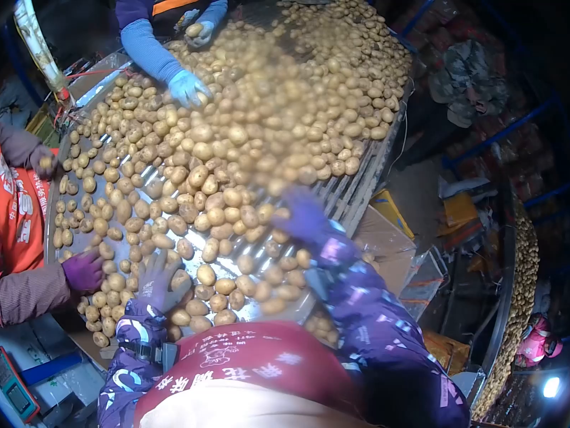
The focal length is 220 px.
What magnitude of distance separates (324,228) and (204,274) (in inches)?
11.25

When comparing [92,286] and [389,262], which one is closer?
[92,286]

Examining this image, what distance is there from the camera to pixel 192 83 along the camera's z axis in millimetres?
449

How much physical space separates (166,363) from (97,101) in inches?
31.51

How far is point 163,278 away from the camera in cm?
39.2

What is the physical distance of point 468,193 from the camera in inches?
69.26

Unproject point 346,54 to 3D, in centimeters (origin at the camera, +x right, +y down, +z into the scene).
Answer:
(24.6, -61.6, 66.1)

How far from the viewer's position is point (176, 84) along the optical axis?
0.435 metres

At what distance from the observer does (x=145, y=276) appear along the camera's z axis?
1.291 feet

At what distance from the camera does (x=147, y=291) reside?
1.196 feet

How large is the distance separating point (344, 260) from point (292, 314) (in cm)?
19.6

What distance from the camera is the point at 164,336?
329 millimetres

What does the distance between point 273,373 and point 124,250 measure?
494mm

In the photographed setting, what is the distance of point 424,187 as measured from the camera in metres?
1.545

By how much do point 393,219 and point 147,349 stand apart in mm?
851

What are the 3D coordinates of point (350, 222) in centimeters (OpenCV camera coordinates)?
(18.1, 2.2, 58.7)

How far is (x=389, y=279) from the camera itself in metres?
0.719

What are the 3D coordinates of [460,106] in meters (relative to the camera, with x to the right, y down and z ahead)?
(1.143, -0.697, 0.948)

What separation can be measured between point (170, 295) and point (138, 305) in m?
0.077
